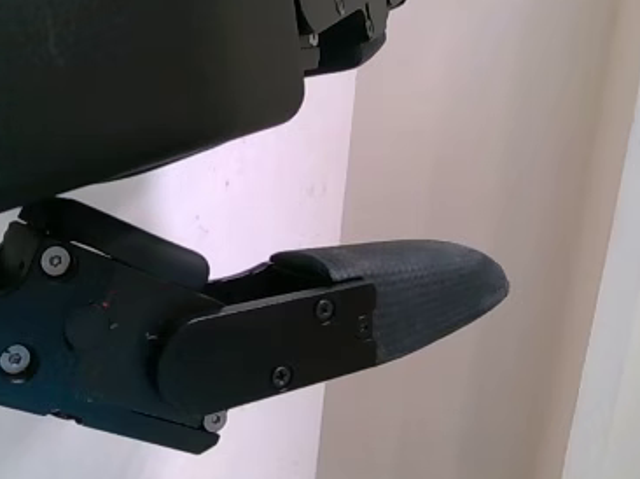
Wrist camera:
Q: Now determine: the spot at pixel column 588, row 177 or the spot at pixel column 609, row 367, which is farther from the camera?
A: the spot at pixel column 588, row 177
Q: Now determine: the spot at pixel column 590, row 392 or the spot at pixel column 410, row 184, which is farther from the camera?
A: the spot at pixel column 410, row 184
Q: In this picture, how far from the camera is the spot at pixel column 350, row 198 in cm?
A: roughly 53.1 centimeters
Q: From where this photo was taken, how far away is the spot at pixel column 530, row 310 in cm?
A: roughly 51.5 centimeters
